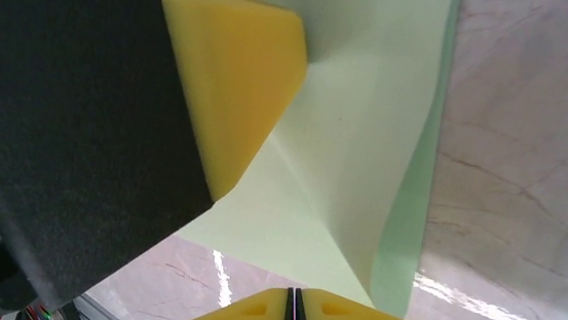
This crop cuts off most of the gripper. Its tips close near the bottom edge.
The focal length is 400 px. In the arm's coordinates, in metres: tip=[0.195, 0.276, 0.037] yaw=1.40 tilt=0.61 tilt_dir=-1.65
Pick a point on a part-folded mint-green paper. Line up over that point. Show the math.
Part-folded mint-green paper: at (326, 210)
Spot straight below the gripper: (351, 239)
Error right in the image ~ -0.008 m
Error up in the image ~ 0.007 m
Image right, in the arm's axes = (cos(yaw), sin(yaw)) = (cos(1.40), sin(1.40)) = (0.170, 0.985)
Image up, in the arm's axes = (-sin(yaw), cos(yaw)) = (-0.985, 0.170)
Move = error right * image right + error up * image up = -0.008 * (0.170, 0.985) + 0.007 * (-0.985, 0.170) = (-0.008, -0.007) m
New position = tip + move = (0.195, 0.276) + (-0.008, -0.007) = (0.187, 0.269) m
Length of the move = sqrt((-0.008)**2 + (-0.007)**2) = 0.011 m
Lined up already (within 0.02 m)? 0.011 < 0.02, so yes
